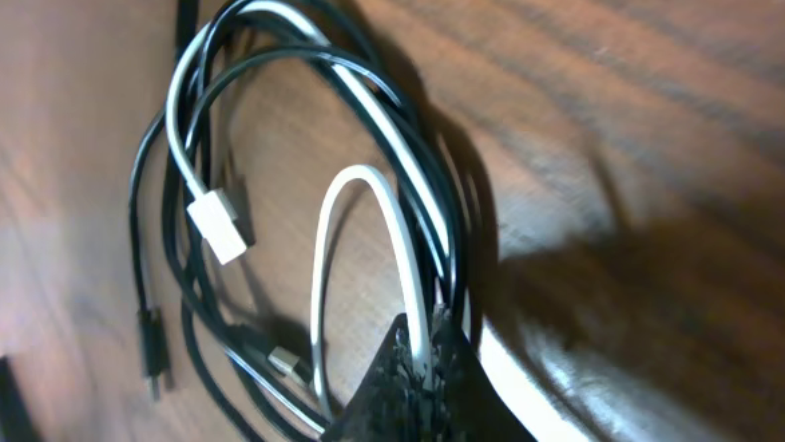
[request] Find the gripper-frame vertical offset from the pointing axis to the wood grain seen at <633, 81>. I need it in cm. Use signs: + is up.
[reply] 5.7
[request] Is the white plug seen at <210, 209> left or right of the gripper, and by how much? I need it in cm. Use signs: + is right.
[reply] -7.6
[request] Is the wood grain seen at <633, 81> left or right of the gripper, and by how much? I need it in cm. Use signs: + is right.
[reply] 4.4
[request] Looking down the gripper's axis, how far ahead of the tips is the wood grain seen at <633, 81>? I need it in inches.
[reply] 0.7
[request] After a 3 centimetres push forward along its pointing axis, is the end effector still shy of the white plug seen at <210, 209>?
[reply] yes
